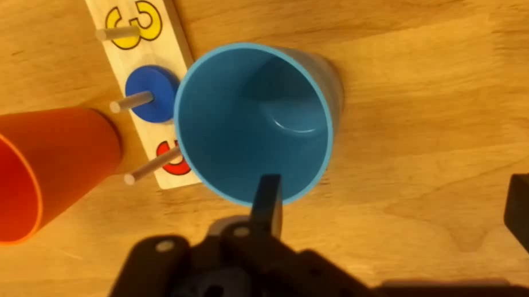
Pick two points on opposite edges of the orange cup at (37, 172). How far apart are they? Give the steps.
Real span ≈ 7.2 cm
Endpoints: (30, 111), (43, 225)
Span in pixels = √((43 - 30)² + (225 - 111)²) = 115 px
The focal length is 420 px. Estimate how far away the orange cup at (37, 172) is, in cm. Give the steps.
Depth = focal length · real span / span in pixels = 420 · 7.2 / 115 = 26.3 cm
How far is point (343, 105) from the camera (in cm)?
25.6
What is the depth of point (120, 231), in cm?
34.2
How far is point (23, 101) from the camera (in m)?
0.324
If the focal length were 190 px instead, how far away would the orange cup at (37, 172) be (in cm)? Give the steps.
Depth = focal length · real span / span in pixels = 190 · 7.2 / 115 = 11.9 cm
